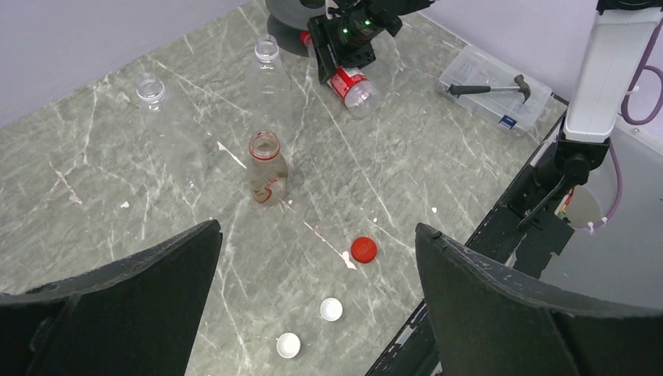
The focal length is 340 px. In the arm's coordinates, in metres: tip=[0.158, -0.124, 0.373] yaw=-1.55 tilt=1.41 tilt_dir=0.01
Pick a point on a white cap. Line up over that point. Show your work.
White cap: pixel (330, 307)
Spot straight below the gripper: (302, 334)
Offset right in the picture ≈ 0.037 m
Offset up in the picture ≈ 0.034 m
Picture right, in the arm's axes = (cos(yaw), sin(yaw)) = (cos(-1.55), sin(-1.55)) = (0.021, -1.000)
Picture up, in the arm's axes = (-sin(yaw), cos(yaw)) = (1.000, 0.021)
Move = offset right × picture right + offset up × picture up = 0.037 × (0.021, -1.000) + 0.034 × (1.000, 0.021) = (0.035, -0.036) m
New position = tip + move = (0.158, -0.124) + (0.035, -0.036) = (0.193, -0.160) m
Length of the move = √(0.035² + (-0.036)²) = 0.050 m
Lined up to begin with (within 0.02 m)? 0.050 ≥ 0.02, so no
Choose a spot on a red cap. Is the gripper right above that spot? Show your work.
Red cap: pixel (364, 248)
Spot straight below the gripper: (302, 334)
Offset right in the picture ≈ 0.090 m
Offset up in the picture ≈ 0.124 m
Picture right, in the arm's axes = (cos(yaw), sin(yaw)) = (cos(-1.55), sin(-1.55)) = (0.021, -1.000)
Picture up, in the arm's axes = (-sin(yaw), cos(yaw)) = (1.000, 0.021)
Move = offset right × picture right + offset up × picture up = 0.090 × (0.021, -1.000) + 0.124 × (1.000, 0.021) = (0.126, -0.087) m
New position = tip + move = (0.158, -0.124) + (0.126, -0.087) = (0.284, -0.211) m
Length of the move = √(0.126² + (-0.087)²) = 0.153 m
Lined up (within 0.02 m)? 0.153 ≥ 0.02, so no
